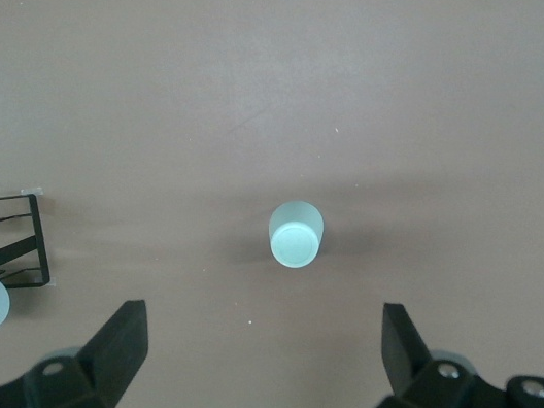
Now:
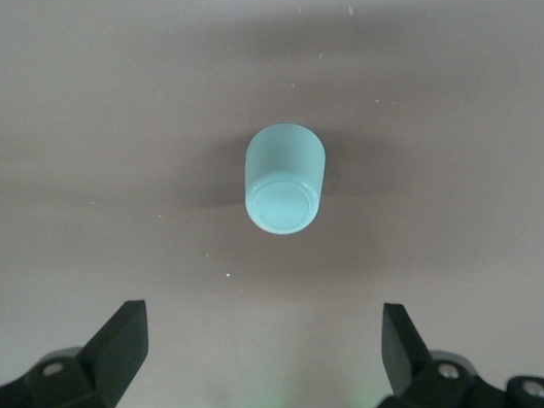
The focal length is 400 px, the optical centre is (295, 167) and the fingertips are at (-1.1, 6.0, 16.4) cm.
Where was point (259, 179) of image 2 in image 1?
[279, 227]
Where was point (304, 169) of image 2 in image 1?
[310, 221]
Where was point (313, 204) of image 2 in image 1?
[315, 244]
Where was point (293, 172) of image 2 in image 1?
[302, 222]
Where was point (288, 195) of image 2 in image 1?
[298, 238]
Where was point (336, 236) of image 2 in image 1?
[334, 289]
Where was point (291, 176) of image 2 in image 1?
[301, 225]
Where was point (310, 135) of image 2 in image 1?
[315, 210]
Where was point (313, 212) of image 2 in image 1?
[315, 251]
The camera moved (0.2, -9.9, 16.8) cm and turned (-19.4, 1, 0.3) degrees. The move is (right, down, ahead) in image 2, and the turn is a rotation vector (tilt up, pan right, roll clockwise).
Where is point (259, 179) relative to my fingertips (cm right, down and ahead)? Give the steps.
In image 1: (279, 227)
Lens distortion: small
Without the rotation = (279, 227) rotated by (19.4, -1, -0.3) degrees = (272, 90)
Disparity in y = 90 - 179 = -89 px
Pixels from centre = 90 - 167 = -77 px
Depth = (focal length * move down - pixels from centre * move ahead) / disparity = (400 * (-9.9) - (-77) * 16.8) / (-89) = (-3960 - (-1293.6)) / (-89) = -2666.4 / (-89) = 30.0 cm
Right of the camera = (x - centre x) * depth / focal length = (259 - 295) * 30.0 / 400 = -2.7 cm
Down from the camera = (y - centre y) * depth / focal length = (179 - 167) * 30.0 / 400 = 0.9 cm
Offset = (right, down, depth) - fingertips = (-2.7, 0.9, 30.0) - (-1.1, 6.0, 16.4) = (-1.6, -5.1, 13.6) cm
Would closing now pinch that exact spot? no
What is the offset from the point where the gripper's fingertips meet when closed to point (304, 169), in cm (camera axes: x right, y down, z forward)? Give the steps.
In image 1: (310, 221)
Lens distortion: small
Without the rotation = (310, 221) rotated by (19.4, -1, -0.3) degrees = (303, 84)
Disparity in y = 84 - 169 = -85 px
Pixels from centre = 84 - 167 = -83 px
Depth = (focal length * move down - pixels from centre * move ahead) / disparity = (400 * (-9.9) - (-83) * 16.8) / (-85) = (-3960 - (-1394.4)) / (-85) = -2565.6 / (-85) = 30.2 cm
Right of the camera = (x - centre x) * depth / focal length = (304 - 295) * 30.2 / 400 = 0.7 cm
Down from the camera = (y - centre y) * depth / focal length = (169 - 167) * 30.2 / 400 = 0.2 cm
Offset = (right, down, depth) - fingertips = (0.7, 0.2, 30.2) - (-1.1, 6.0, 16.4) = (1.8, -5.8, 13.8) cm
Would closing now pinch that exact spot? no
